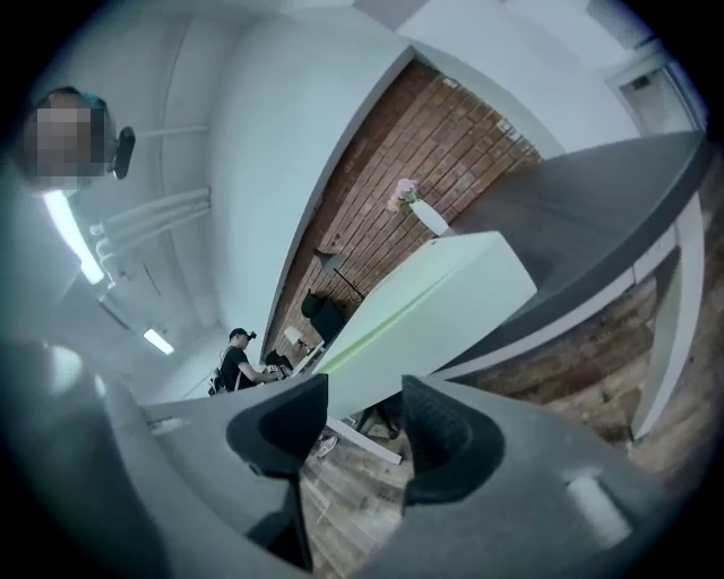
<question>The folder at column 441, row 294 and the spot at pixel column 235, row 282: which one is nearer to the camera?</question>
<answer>the folder at column 441, row 294</answer>
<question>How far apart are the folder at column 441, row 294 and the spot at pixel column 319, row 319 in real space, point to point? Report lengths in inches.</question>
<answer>57 inches</answer>
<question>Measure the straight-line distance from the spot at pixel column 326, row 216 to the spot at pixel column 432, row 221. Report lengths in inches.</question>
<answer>27 inches</answer>
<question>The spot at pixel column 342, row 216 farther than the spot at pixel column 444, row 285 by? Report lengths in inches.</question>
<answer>36 inches</answer>
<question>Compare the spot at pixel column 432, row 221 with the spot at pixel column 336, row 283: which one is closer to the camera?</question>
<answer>the spot at pixel column 432, row 221</answer>
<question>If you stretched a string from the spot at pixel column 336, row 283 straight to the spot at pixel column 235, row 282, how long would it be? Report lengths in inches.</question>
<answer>64 inches</answer>
